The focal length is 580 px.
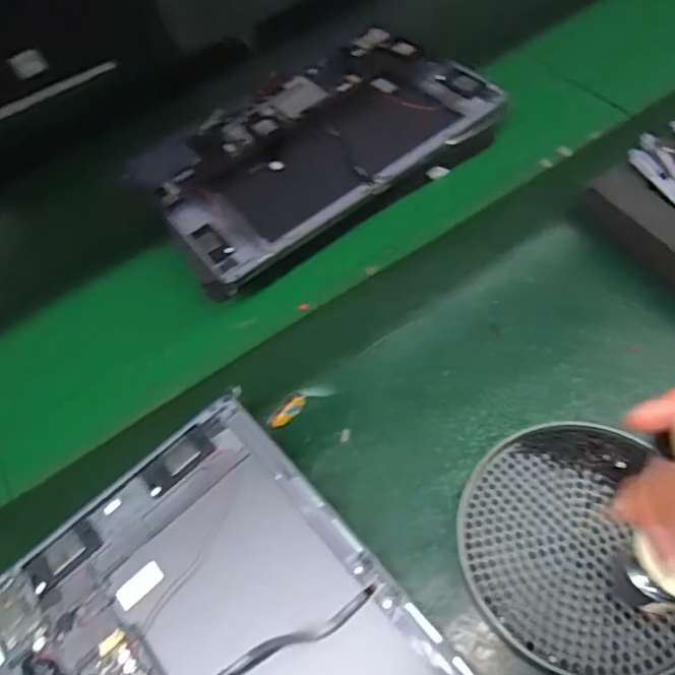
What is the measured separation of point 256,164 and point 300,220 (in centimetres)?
7.5

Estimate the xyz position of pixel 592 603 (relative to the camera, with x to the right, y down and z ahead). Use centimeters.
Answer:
(11.6, 12.1, 26.4)

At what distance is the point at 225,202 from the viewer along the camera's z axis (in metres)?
0.42

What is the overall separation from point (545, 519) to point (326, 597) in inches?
4.45

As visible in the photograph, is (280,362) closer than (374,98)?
Yes

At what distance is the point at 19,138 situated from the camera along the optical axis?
21.66 inches

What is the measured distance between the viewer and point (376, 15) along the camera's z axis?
70.1 centimetres

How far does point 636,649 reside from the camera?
25.2 centimetres

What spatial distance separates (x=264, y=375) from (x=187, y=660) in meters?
0.16

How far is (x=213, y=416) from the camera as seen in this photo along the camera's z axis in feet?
1.04

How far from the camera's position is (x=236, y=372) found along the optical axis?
0.36 m

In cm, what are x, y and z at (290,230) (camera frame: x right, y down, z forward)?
(-3.2, -7.3, 39.7)

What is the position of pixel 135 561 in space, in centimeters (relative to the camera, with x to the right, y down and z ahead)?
(-10.0, 11.2, 28.9)

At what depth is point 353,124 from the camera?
0.45 m

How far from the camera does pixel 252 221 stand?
405 millimetres

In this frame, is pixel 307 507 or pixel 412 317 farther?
pixel 412 317

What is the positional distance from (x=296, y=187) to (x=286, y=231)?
0.04 metres

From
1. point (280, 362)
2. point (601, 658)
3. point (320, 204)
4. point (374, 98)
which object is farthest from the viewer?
point (374, 98)

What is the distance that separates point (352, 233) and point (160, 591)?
0.847ft

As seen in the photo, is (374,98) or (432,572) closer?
(432,572)

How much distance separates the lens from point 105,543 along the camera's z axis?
0.29 meters

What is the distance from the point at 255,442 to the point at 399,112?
28.0 cm

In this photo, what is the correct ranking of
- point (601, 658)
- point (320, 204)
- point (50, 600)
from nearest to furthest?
point (601, 658) < point (50, 600) < point (320, 204)
